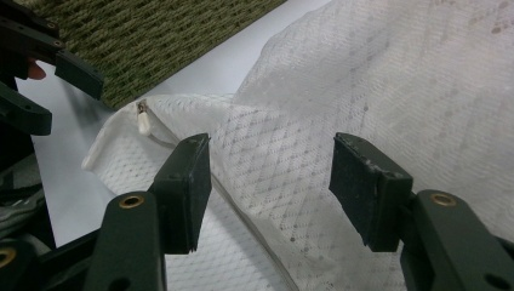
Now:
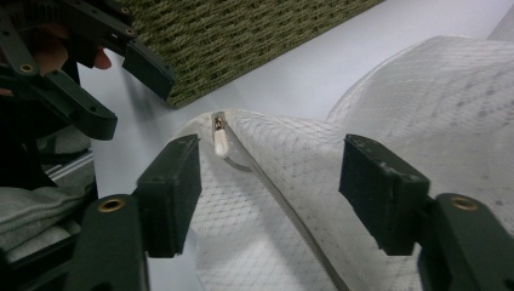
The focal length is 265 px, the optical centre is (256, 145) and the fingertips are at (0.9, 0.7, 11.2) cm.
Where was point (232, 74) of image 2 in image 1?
[165, 72]
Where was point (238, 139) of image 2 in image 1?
[157, 117]
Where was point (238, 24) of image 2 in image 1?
[161, 26]
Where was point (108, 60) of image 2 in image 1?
[42, 70]
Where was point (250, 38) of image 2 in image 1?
[175, 37]
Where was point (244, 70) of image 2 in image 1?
[176, 68]
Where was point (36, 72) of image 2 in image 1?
out of view
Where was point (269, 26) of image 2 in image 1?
[192, 25]
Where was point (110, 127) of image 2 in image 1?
[46, 123]
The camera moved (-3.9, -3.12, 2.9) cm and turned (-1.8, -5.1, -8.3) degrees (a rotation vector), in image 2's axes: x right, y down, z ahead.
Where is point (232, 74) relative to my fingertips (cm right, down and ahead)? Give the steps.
Same point in image 1: (165, 72)
Lens distortion: small
Without the rotation = (165, 72) rotated by (1.8, 5.1, 8.3) degrees = (202, 54)
Shift in x = 202 − 232 = -30 px
Pixels from centre = 202 − 256 = -54 px
Depth = (focal length × move right − pixels from centre × move ahead) ÷ shift = (265 × (-3.9) − (-54) × 2.9) ÷ (-30) = (-1033.5 − (-156.6)) ÷ (-30) = -876.9 ÷ (-30) = 29.2 cm
Right of the camera = (x − centre x) × depth ÷ focal length = (232 − 256) × 29.2 ÷ 265 = -2.6 cm
Down from the camera = (y − centre y) × depth ÷ focal length = (74 − 145) × 29.2 ÷ 265 = -7.8 cm
From the fingertips = (right, down, depth) − fingertips = (-2.6, -7.8, 29.2) − (0.9, 0.7, 11.2) = (-3.5, -8.5, 18.0) cm
Between the fingers? no
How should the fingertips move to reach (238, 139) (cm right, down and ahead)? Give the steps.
Same point in image 1: (157, 117)
Lens distortion: small
Without the rotation = (157, 117) rotated by (1.8, 5.1, 8.3) degrees = (188, 97)
Shift in x = 188 − 238 = -50 px
Pixels from centre = 188 − 256 = -68 px
Depth = (focal length × move right − pixels from centre × move ahead) ÷ shift = (265 × (-3.9) − (-68) × 2.9) ÷ (-50) = (-1033.5 − (-197.2)) ÷ (-50) = -836.3 ÷ (-50) = 16.7 cm
Right of the camera = (x − centre x) × depth ÷ focal length = (238 − 256) × 16.7 ÷ 265 = -1.1 cm
Down from the camera = (y − centre y) × depth ÷ focal length = (139 − 145) × 16.7 ÷ 265 = -0.4 cm
From the fingertips = (right, down, depth) − fingertips = (-1.1, -0.4, 16.7) − (0.9, 0.7, 11.2) = (-2.0, -1.1, 5.5) cm
Between the fingers? no
